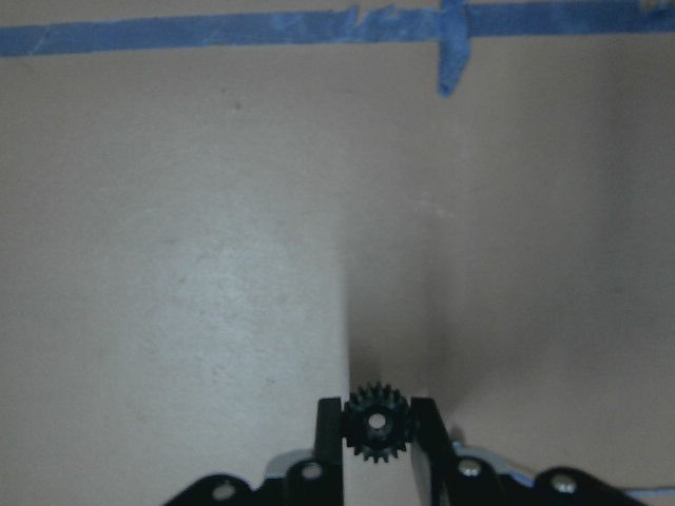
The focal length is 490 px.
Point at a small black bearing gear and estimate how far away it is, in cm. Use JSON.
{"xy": [378, 421], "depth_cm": 14.8}
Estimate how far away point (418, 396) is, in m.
0.170
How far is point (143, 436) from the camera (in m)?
0.185
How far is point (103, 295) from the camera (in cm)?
17.8
